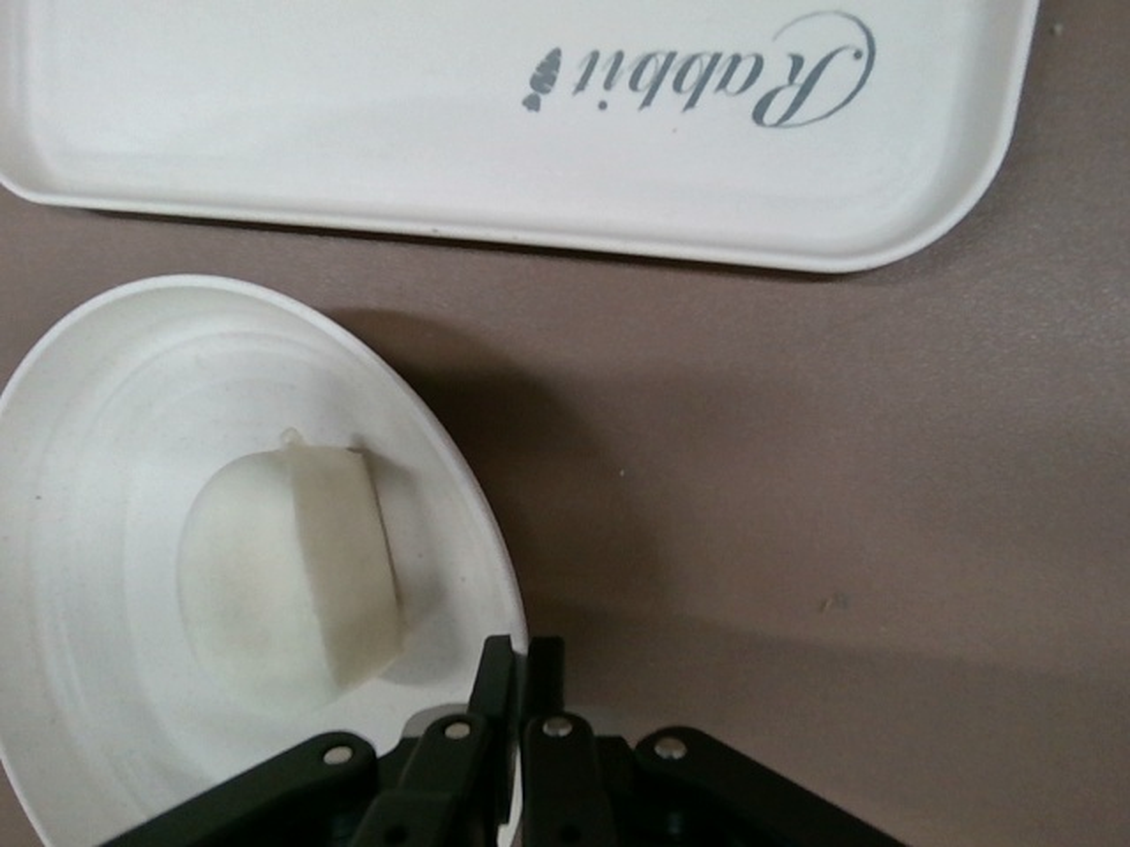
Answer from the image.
Input: Find the true width of the bun near x=292, y=565. [cm]
Output: 5.1 cm.
Input: Which is at less depth: the plate near x=106, y=390 or the bun near x=292, y=565?
Output: The bun.
Input: Could you tell me how far apart the plate near x=106, y=390 and the bun near x=292, y=565 really are? [cm]
Output: 8.3 cm.
